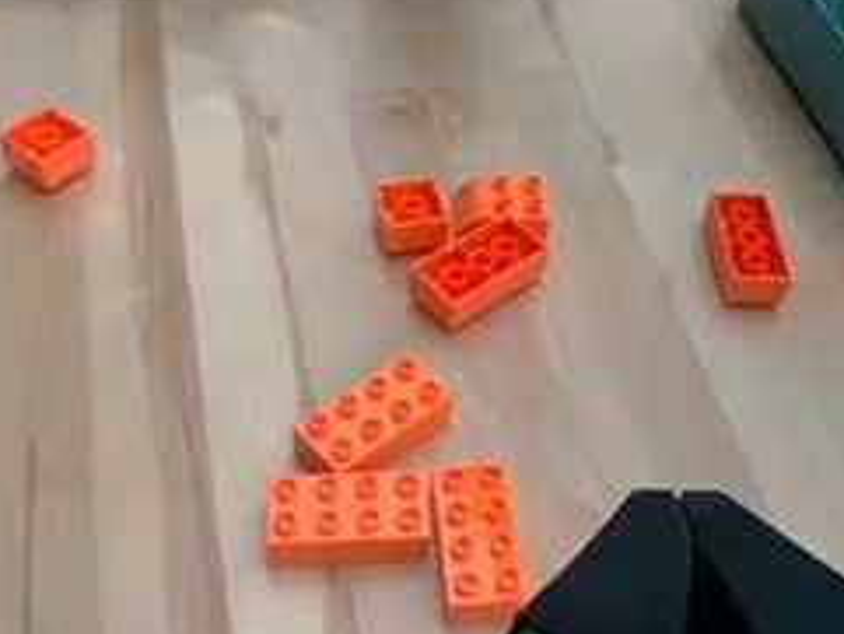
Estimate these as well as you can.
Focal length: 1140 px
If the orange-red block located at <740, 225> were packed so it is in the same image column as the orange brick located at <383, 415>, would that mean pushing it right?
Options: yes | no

no

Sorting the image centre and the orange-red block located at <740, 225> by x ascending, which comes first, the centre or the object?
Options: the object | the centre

the centre

